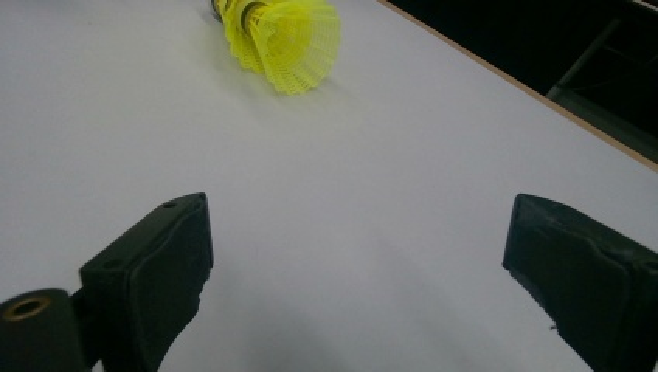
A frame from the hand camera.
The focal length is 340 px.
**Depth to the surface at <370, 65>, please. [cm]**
Maybe 31.5 centimeters.

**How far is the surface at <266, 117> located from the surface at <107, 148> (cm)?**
Around 8.9 centimeters.

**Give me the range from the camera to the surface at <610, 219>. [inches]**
Looks like 9.8 inches.

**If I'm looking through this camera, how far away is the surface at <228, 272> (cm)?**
13.7 centimeters.

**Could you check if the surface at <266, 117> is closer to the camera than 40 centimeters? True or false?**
True

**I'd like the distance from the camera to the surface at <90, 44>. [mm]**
I'd estimate 216 millimeters.

